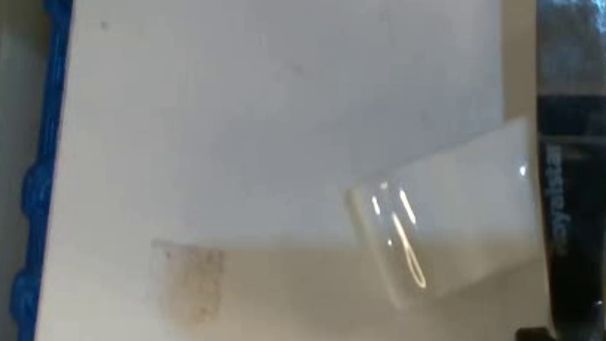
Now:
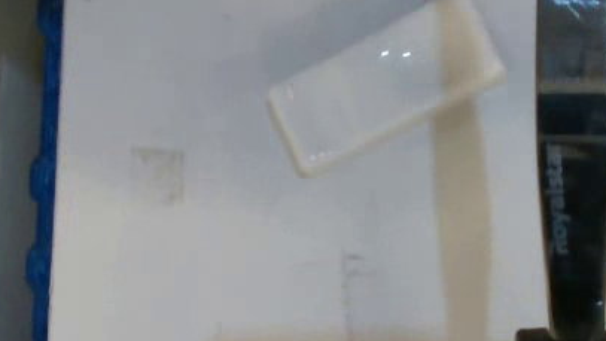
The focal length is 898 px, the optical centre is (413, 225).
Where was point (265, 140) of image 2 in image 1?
[339, 246]
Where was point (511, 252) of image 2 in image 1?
out of view
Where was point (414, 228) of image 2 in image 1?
out of view
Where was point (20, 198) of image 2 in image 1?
[10, 208]
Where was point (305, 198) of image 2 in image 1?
[389, 333]
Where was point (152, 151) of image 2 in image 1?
[180, 246]
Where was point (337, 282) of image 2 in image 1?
out of view
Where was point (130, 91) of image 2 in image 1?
[154, 160]
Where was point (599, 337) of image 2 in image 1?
on the gripper
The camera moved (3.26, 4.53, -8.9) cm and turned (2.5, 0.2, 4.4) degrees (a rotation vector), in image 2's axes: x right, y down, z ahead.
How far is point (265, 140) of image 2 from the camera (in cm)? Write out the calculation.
In image 1: (339, 246)
Lens distortion: small
Corrected for the turn = (339, 246) rotated by (-2.5, -0.2, -4.4) degrees = (339, 291)
Disparity in y = 291 - 140 = 151 px
Pixels from centre = 291 - 225 = 66 px
Depth = (focal length · move down - pixels from centre · move ahead) / disparity = (898 · 4.53 - 66 · (-8.9)) / 151 = (4067.94 - (-587.4)) / 151 = 4655.34 / 151 = 30.8 cm
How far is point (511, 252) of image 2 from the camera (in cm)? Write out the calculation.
In image 1: out of view, so can't triangulate
Estimated depth ≈ 29.7 cm
